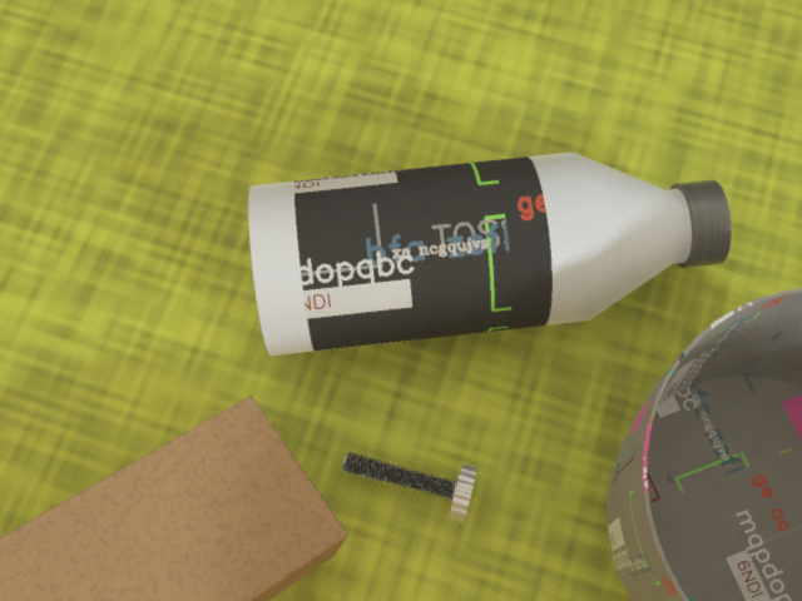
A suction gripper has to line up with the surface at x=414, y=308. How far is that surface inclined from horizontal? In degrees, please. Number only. 58
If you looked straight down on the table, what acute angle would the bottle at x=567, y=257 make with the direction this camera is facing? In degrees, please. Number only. 84
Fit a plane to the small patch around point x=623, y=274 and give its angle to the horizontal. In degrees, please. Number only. 61
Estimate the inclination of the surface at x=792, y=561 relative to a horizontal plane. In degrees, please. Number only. 0
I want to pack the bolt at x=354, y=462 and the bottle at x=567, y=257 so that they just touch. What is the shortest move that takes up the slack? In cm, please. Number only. 3.5
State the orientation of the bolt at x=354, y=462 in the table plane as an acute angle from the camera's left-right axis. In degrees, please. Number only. 15
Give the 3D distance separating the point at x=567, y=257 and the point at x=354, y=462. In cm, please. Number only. 10.0
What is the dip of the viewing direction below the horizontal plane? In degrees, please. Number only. 71
